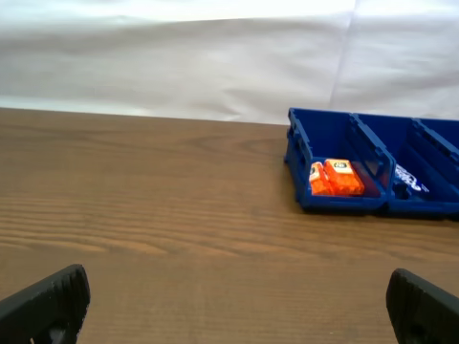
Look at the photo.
The approach-axis offset between the TCP and the orange pack near <345, 182> is 0.281 meters.
The separation between the fingertips and the blue three-compartment tray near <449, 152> measures 0.405 meters.
Centering the tool tip on the orange pack near <345, 182> calls for a sideways translation of 0.126 meters to the right.
